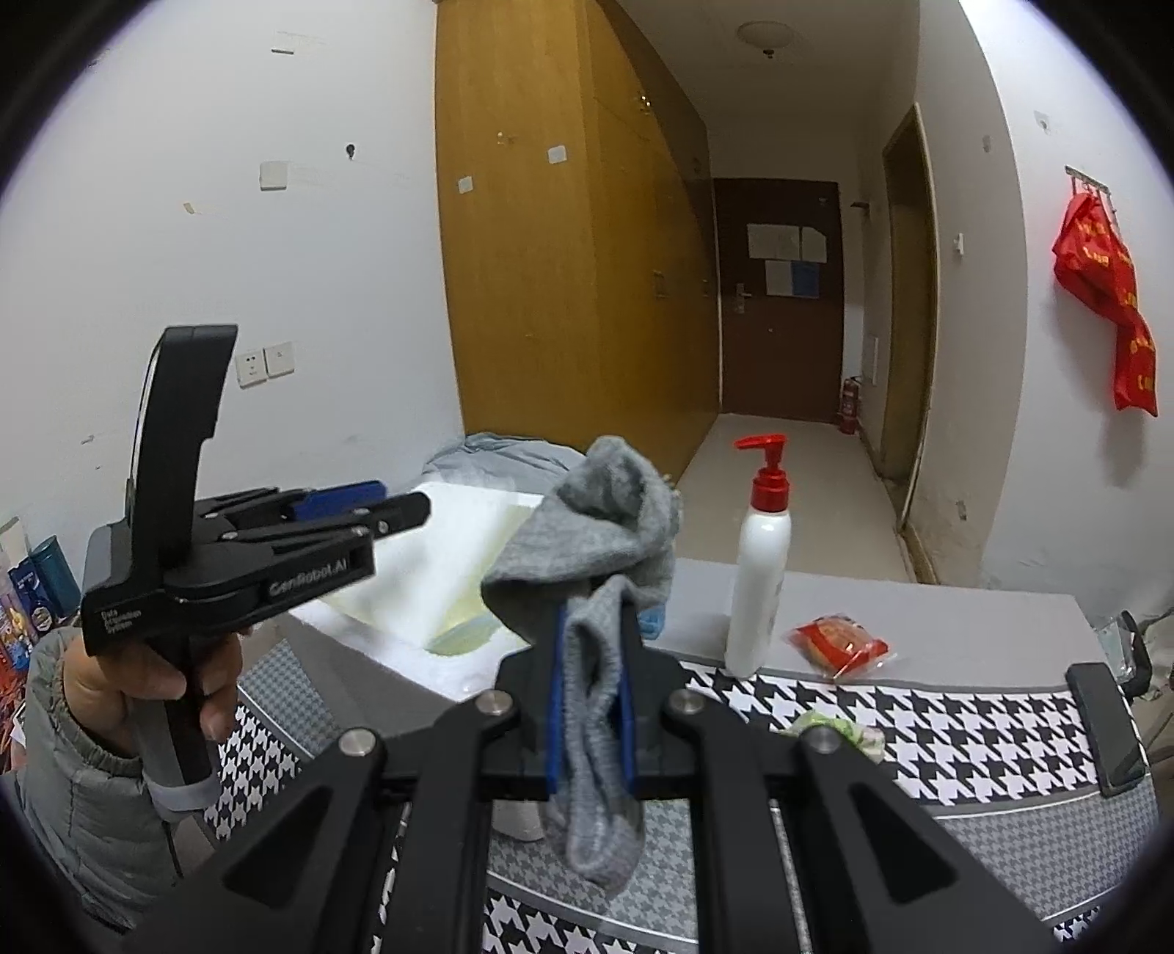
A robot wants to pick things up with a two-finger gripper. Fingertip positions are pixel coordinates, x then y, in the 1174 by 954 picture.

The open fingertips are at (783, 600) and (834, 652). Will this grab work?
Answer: No

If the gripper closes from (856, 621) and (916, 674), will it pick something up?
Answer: No

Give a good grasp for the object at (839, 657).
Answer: [[808, 623], [857, 685]]

